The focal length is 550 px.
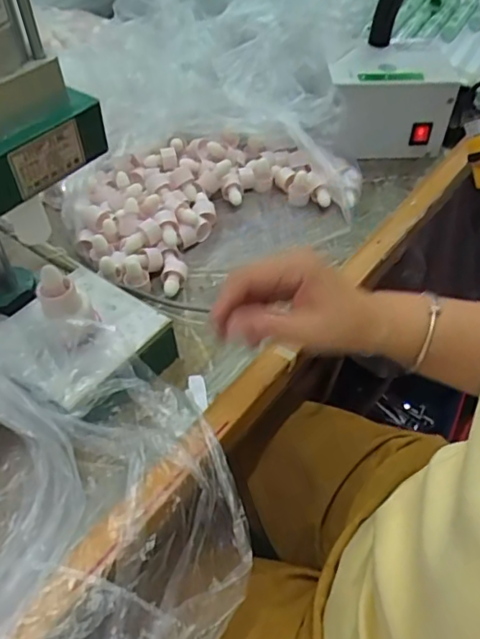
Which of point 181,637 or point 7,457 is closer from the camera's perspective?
point 181,637

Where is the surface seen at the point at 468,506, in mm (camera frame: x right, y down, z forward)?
(106, 87, 252)

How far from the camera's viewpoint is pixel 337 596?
413 millimetres

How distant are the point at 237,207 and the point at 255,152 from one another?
0.385 ft

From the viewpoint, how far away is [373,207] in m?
0.684

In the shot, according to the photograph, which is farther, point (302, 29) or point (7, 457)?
point (302, 29)

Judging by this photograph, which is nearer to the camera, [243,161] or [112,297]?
[112,297]

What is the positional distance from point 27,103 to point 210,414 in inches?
10.41

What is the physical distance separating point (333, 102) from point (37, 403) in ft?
1.624

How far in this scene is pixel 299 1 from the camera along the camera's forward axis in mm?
729

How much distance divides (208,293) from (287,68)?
13.21 inches

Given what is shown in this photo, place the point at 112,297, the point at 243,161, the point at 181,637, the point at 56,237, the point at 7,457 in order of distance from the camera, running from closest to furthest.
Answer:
the point at 181,637 → the point at 7,457 → the point at 112,297 → the point at 56,237 → the point at 243,161

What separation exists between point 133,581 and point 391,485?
0.777ft

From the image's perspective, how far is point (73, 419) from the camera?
1.403 ft

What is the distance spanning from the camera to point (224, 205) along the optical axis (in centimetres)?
68.7

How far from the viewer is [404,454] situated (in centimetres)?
50.8

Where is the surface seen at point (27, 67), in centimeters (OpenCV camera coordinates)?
(-11.7, -13.7, 31.0)

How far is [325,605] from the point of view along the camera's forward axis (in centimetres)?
42.1

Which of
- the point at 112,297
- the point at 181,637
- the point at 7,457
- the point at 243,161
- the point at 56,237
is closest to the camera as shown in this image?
the point at 181,637

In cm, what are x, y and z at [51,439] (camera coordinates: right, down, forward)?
(-14.7, 9.4, 42.3)

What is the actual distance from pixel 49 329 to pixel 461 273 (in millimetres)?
819

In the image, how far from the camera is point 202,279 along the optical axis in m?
0.606

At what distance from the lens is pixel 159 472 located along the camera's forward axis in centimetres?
40.8
